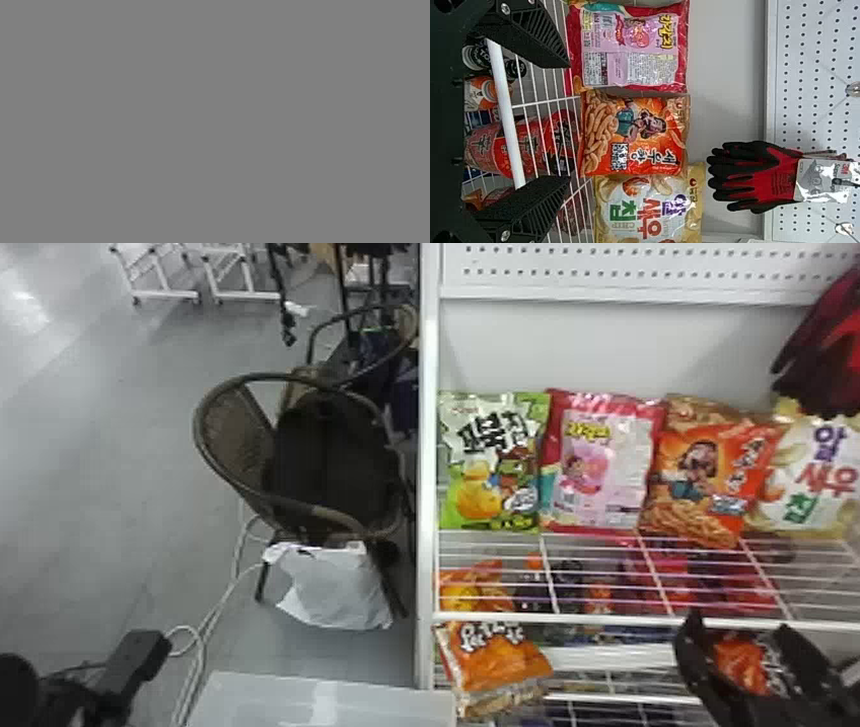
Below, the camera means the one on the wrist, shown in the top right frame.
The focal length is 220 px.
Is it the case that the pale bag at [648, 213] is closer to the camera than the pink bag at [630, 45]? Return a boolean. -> False
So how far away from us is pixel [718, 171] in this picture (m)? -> Approx. 0.379 m
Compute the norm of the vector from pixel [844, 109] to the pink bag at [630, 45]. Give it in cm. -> Approx. 40.0 cm
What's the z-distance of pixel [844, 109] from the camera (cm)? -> Approx. 39.4 cm
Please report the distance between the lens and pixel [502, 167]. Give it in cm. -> Approx. 43.4 cm
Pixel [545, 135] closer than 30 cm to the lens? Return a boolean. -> False
